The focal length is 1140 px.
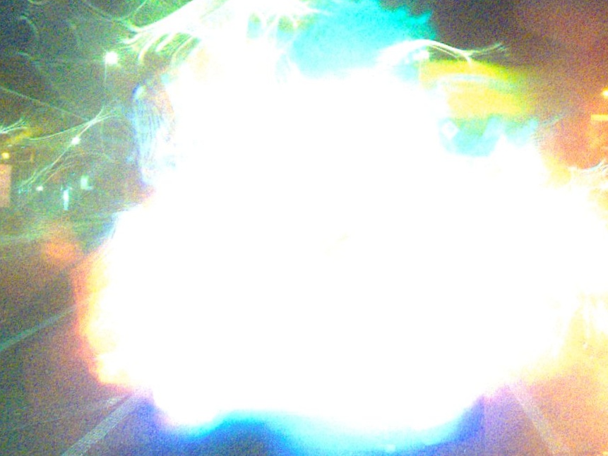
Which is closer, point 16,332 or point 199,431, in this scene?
point 199,431

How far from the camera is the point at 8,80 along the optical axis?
5321cm

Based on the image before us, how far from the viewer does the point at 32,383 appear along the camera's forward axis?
8851mm

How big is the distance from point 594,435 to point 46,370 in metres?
4.73

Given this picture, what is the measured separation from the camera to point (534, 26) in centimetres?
4855

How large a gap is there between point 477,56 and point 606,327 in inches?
1598

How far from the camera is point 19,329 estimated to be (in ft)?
40.7

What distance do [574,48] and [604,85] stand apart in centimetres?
244

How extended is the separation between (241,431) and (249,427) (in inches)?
2.1

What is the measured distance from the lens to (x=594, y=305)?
32.3 ft

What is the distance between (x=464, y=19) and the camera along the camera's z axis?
49001 mm

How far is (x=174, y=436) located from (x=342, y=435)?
0.83 metres

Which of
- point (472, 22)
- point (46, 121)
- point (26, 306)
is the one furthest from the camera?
point (46, 121)

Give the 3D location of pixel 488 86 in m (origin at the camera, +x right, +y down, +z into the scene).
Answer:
(8.06, -5.90, 49.34)

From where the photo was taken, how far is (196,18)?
76.9 feet

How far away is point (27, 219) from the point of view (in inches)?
1418

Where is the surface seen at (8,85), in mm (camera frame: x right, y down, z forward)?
(-13475, -6280, 53277)

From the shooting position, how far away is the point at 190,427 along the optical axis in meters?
5.64

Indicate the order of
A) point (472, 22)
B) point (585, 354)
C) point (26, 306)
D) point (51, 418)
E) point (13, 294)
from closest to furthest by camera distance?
point (51, 418), point (585, 354), point (26, 306), point (13, 294), point (472, 22)

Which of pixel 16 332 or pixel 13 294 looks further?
pixel 13 294

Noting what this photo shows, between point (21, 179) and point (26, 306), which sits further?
point (21, 179)

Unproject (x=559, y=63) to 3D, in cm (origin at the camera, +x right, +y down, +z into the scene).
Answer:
(1108, -679, 4859)

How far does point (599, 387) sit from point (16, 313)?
7882mm
